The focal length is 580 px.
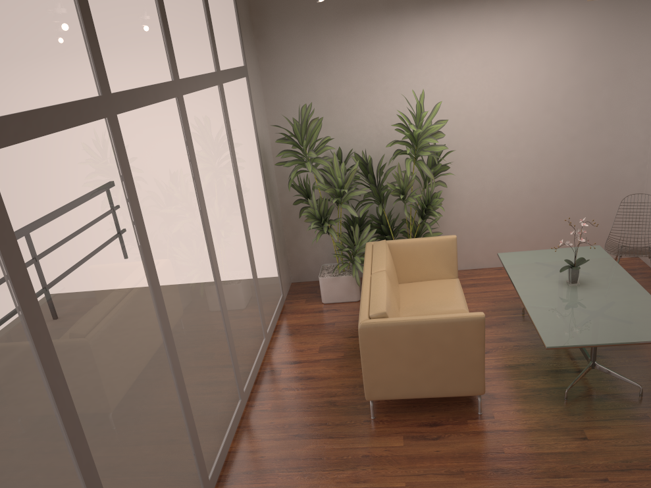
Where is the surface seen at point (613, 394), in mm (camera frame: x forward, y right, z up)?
(4170, 2108, -1103)

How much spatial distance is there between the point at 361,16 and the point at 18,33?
4.38 m

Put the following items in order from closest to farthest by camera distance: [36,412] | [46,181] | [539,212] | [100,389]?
[36,412] < [46,181] < [100,389] < [539,212]

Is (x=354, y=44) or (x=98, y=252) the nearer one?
(x=98, y=252)

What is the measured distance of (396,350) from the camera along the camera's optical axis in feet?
13.2

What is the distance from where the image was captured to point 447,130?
6.31m

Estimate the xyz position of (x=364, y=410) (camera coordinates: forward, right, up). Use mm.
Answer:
(4339, 296, -1272)

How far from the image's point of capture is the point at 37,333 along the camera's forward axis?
6.79 ft

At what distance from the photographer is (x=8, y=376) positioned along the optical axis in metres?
1.90

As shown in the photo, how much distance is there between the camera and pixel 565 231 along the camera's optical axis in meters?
6.53

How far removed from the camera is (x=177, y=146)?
12.1ft

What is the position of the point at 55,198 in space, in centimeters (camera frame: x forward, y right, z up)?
(230, -106, 17)

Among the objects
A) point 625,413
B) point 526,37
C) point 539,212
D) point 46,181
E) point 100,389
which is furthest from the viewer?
point 539,212

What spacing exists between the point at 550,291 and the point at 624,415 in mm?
1125

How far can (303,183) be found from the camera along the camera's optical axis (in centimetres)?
610

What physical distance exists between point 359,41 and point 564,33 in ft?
6.57

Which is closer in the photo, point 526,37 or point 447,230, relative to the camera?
point 526,37

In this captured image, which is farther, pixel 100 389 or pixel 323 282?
pixel 323 282

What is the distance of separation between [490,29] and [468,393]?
12.3ft

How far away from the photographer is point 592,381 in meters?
4.37

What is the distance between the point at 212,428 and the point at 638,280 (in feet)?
15.1

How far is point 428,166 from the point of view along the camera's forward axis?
6.05 metres

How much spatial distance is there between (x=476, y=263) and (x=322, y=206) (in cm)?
206
